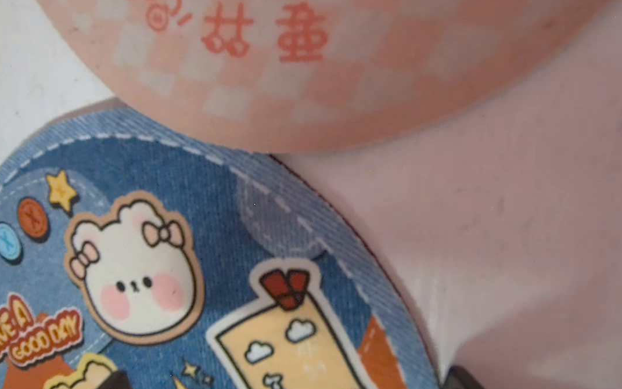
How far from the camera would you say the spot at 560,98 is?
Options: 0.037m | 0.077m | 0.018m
0.077m
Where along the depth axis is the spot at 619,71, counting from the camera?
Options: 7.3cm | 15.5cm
7.3cm
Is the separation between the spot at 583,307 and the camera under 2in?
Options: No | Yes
No
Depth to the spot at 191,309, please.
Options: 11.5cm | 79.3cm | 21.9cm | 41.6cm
11.5cm
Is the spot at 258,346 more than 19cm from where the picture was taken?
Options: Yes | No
No
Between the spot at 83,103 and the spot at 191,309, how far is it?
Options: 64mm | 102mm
64mm
